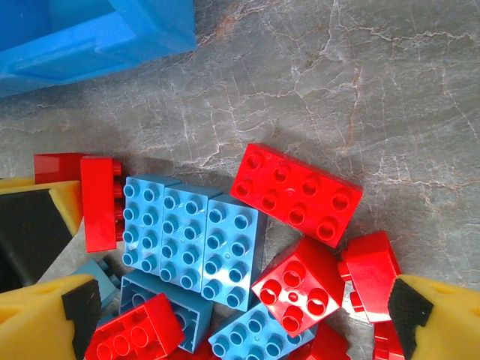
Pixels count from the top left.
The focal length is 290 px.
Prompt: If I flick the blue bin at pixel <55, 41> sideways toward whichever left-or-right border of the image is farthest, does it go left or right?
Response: Right.

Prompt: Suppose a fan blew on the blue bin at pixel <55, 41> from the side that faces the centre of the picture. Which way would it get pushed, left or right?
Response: Left.

